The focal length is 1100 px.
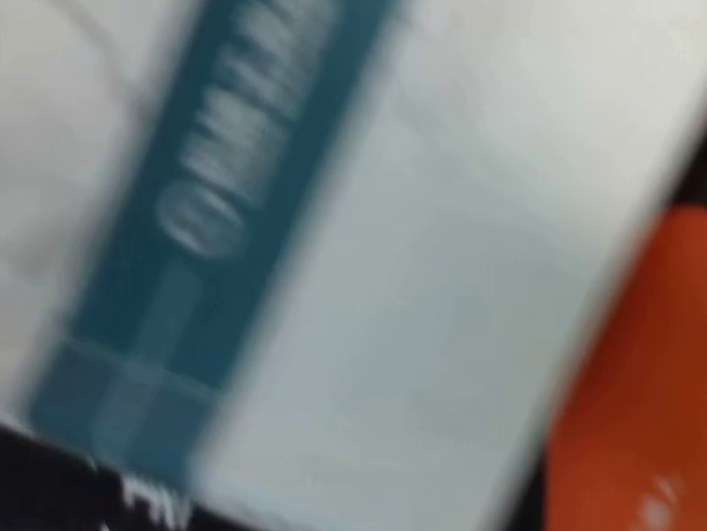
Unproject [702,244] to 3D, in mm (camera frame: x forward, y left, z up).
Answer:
(137, -44, 3)

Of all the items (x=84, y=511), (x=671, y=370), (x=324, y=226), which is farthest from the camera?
(x=84, y=511)

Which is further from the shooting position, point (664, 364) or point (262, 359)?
point (262, 359)

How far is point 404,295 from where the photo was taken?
0.15 metres

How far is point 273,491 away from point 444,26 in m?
0.07

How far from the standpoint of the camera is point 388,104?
0.15 m

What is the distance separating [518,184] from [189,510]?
72 mm

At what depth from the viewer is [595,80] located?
5.70 inches

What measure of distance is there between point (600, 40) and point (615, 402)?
4.7 cm

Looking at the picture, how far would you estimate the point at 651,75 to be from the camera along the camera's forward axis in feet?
0.47

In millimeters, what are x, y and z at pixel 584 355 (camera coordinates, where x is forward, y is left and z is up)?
(143, -30, -12)

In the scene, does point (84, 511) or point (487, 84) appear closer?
point (487, 84)

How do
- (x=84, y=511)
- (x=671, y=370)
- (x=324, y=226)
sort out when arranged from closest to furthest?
1. (x=671, y=370)
2. (x=324, y=226)
3. (x=84, y=511)

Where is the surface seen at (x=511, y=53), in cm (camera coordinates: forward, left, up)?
(15.0, -2.1, 2.8)

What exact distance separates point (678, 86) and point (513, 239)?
0.093 feet

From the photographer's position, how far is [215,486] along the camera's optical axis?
0.16 meters

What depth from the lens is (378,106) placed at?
0.16m

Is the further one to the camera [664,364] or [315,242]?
[315,242]

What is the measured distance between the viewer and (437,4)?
154 millimetres

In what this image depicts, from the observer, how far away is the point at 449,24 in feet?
0.50

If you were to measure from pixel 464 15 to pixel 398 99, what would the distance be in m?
0.01

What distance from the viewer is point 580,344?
0.14 m
